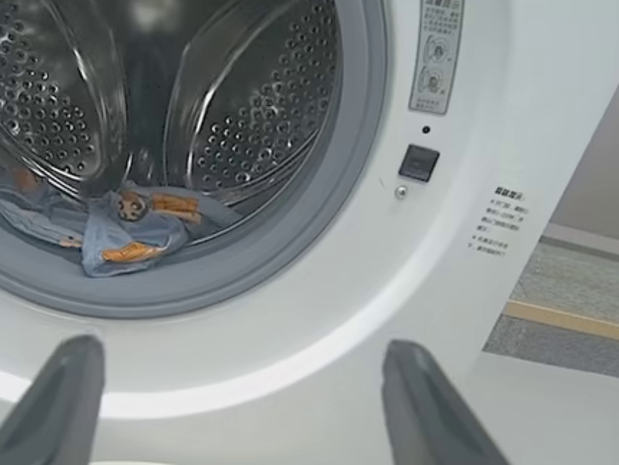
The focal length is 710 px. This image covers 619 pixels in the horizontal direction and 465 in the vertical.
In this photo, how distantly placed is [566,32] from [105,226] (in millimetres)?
355

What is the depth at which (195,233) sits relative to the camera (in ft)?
1.86

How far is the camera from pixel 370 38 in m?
0.43

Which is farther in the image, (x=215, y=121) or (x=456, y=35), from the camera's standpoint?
(x=215, y=121)

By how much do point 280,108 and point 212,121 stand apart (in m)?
0.08

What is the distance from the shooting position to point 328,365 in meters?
0.52

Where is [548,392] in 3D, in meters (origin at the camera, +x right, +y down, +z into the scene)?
(0.415, 0.282, 1.234)

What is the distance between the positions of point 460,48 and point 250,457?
34.4 cm

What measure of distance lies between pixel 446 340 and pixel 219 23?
42.1cm

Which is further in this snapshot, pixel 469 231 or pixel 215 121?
pixel 215 121

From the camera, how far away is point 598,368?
132.5cm

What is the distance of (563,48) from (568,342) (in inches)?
38.51

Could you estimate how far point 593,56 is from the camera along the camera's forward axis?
1.421 feet

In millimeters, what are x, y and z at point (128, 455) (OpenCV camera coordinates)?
(-146, 180, 544)

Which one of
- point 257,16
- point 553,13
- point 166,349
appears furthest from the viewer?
point 257,16

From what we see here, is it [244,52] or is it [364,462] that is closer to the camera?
[364,462]

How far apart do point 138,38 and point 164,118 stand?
90mm

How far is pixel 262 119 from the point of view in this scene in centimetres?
78.5

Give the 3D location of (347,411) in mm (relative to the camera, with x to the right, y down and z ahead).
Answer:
(29, 140, 541)

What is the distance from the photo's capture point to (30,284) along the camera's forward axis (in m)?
0.49

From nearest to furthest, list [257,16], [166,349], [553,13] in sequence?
1. [553,13]
2. [166,349]
3. [257,16]

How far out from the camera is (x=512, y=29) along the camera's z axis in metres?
0.42

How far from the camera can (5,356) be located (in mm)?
510
